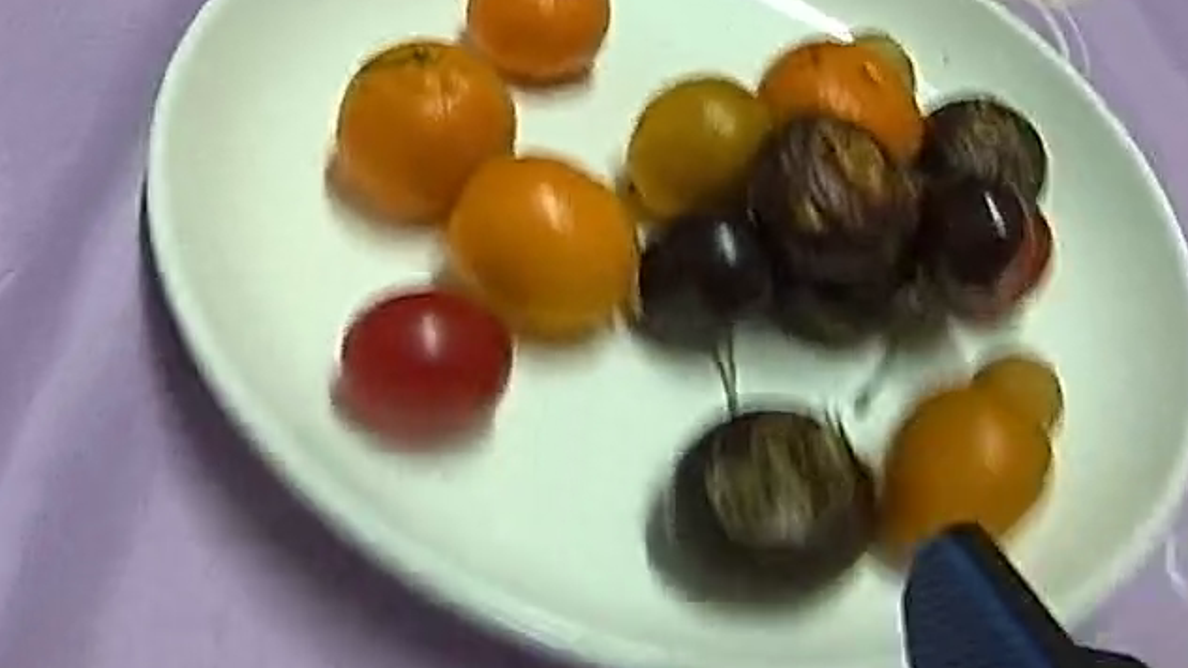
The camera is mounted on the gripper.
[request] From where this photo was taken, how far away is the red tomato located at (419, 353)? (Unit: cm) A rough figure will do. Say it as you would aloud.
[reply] Twenty-one centimetres.
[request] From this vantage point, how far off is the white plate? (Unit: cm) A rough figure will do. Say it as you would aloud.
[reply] Twenty-two centimetres.
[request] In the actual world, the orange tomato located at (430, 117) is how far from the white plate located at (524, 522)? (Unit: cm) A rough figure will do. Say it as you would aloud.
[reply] Nine centimetres.
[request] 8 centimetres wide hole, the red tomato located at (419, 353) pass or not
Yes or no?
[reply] Yes.
